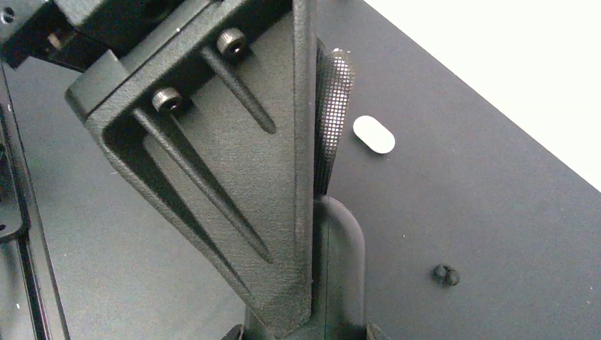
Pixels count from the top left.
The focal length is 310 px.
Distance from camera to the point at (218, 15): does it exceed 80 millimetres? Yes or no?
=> no
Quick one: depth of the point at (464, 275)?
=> approximately 356 millimetres
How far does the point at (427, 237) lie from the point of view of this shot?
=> approximately 376 millimetres
